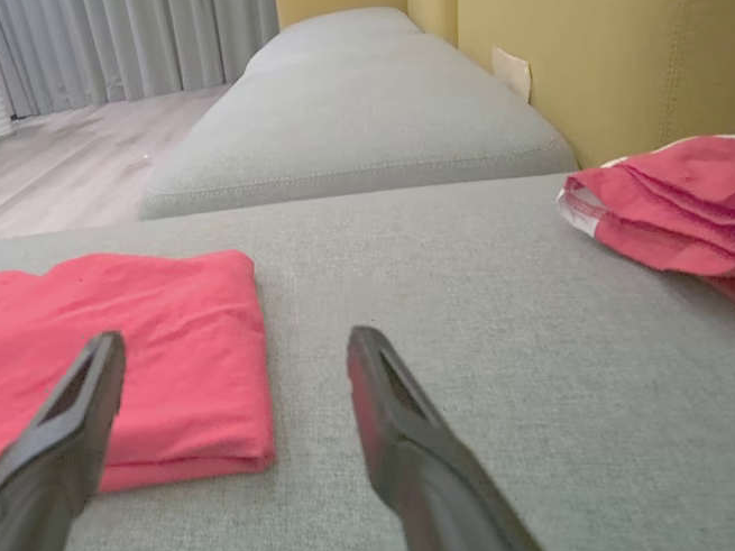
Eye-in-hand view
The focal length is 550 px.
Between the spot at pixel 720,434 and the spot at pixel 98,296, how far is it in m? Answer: 0.266 m
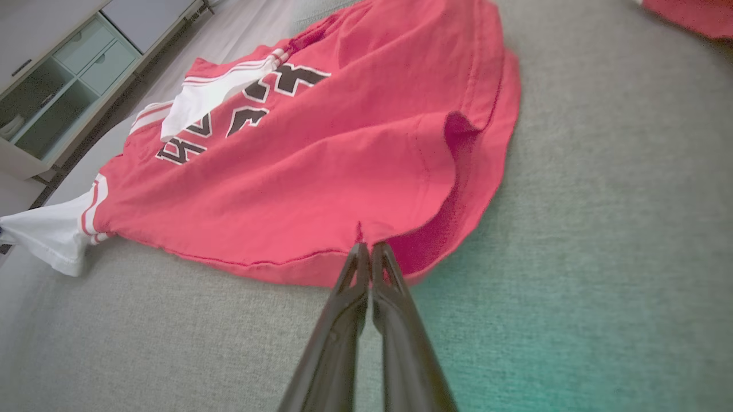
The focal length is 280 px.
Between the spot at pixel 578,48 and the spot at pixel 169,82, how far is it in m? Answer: 2.399 m
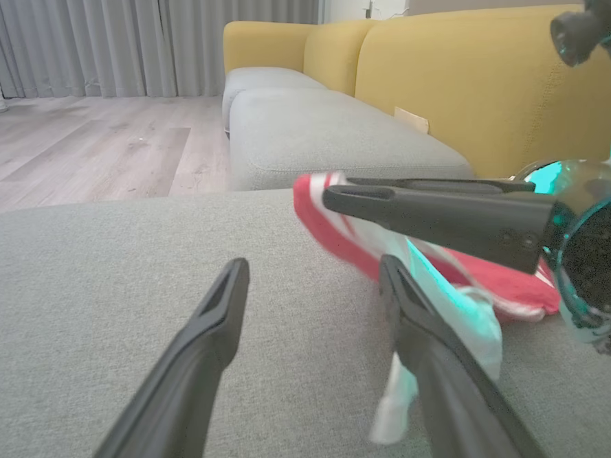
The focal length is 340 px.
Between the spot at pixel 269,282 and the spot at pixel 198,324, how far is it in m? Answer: 0.216 m
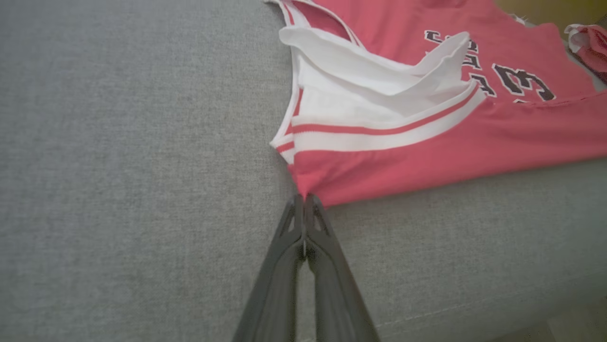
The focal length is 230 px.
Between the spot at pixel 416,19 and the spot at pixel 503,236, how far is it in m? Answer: 0.211 m
